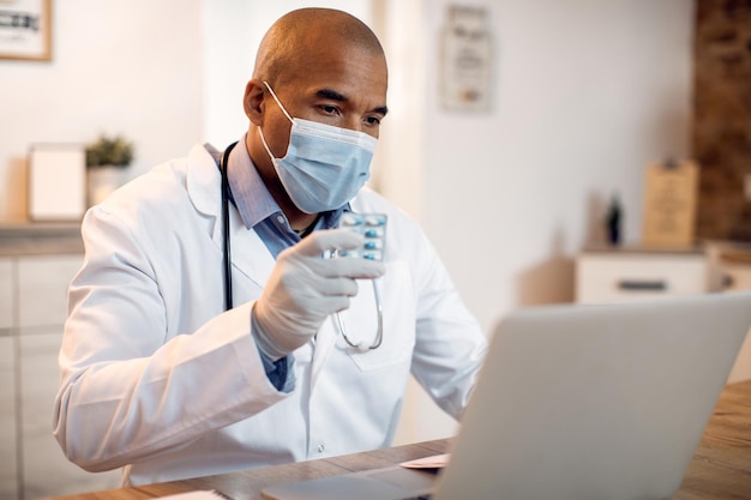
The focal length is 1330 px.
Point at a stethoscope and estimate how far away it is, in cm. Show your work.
Position in the image: (229, 269)
Edges: (222, 214), (376, 348)
Size in pixels = sqrt((376 - 222)^2 + (348 - 214)^2) = 204 px
Real size ≈ 38.2 cm
Depth = focal length * real size / size in pixels = 1330 * 38.2 / 204 = 249.0 cm
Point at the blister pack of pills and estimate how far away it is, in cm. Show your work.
Position in the image: (367, 232)
Edges: (359, 214), (373, 259)
Size in pixels = sqrt((373 - 359)^2 + (259 - 214)^2) = 47 px
Real size ≈ 7.4 cm
Depth = focal length * real size / size in pixels = 1330 * 7.4 / 47 = 209.4 cm
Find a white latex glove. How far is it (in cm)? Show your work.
Position in the image: (307, 290)
Edges: (258, 345), (358, 234)
Size in pixels = sqrt((358 - 258)^2 + (345 - 234)^2) = 149 px
Real size ≈ 22.6 cm
Depth = focal length * real size / size in pixels = 1330 * 22.6 / 149 = 201.7 cm
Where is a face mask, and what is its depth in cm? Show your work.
Position in the image: (322, 163)
Edges: (260, 130), (362, 185)
Size in pixels = sqrt((362 - 260)^2 + (185 - 130)^2) = 116 px
Real size ≈ 22.4 cm
Depth = focal length * real size / size in pixels = 1330 * 22.4 / 116 = 256.8 cm
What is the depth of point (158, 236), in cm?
245.4
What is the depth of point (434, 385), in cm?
277.5
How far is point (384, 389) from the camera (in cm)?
262.4
